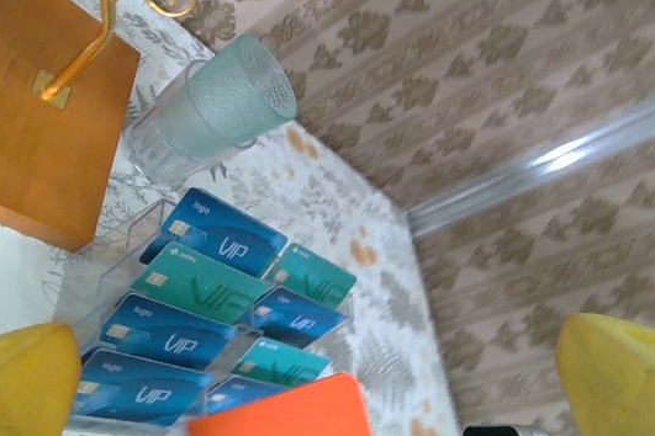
[request] The credit cards at x=205, y=302: nearer than 100 millimetres to the end effector's fingertips? True or false?
[reply] false
